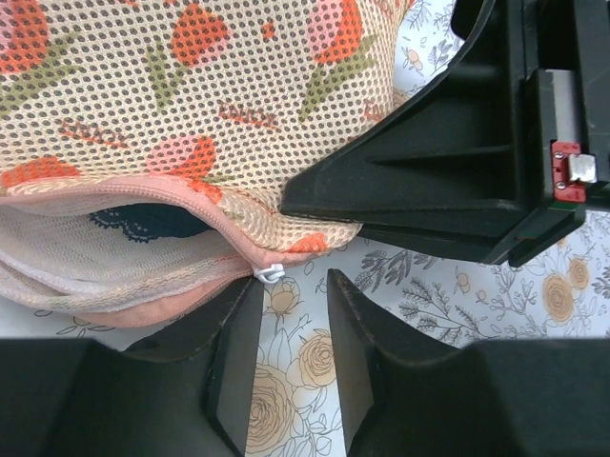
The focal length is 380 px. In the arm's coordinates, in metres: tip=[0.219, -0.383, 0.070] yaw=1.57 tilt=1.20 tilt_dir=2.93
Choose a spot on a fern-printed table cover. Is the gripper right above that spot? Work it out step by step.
Fern-printed table cover: pixel (460, 302)
Spot straight below the gripper: (293, 277)
Error right in the image ≈ 0.147 m
Error up in the image ≈ 0.000 m
Image right, in the arm's axes = (cos(yaw), sin(yaw)) = (cos(1.57), sin(1.57)) = (0.001, 1.000)
Image up, in the arm's axes = (-sin(yaw), cos(yaw)) = (-1.000, 0.001)
Move = error right · image right + error up · image up = 0.147 · (0.001, 1.000) + 0.000 · (-1.000, 0.001) = (0.000, 0.147) m
New position = tip + move = (0.219, -0.383) + (0.000, 0.147) = (0.219, -0.236) m
Distance to move = √(0.000² + 0.147²) = 0.147 m
Lined up (within 0.02 m)? 0.147 ≥ 0.02, so no
